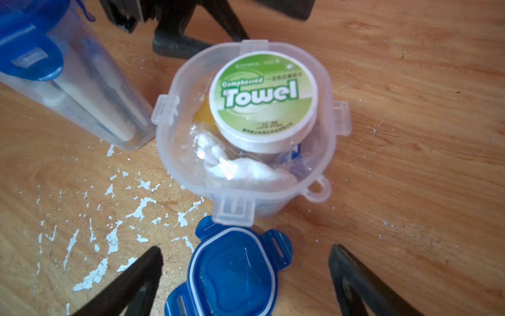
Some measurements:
Could you tell me the side and height adjustment to line the gripper up with the green-and-white towel tin near (263, 100)? I need it in centimetres.

right 0.8 / up 7.0

Lining up with the loose lid near (232, 276) — what's the left/right and up/down move for the gripper? I need it in centimetres.

left 1.4 / down 7.8

Report the depth value at the loose lid near (232, 276). I need it in centimetres. Digits only.

16.3

How far ahead of the fingertips, along the gripper's axis, is the green-and-white towel tin near (263, 100)? I need it in centimetres. Digits only.

3.0

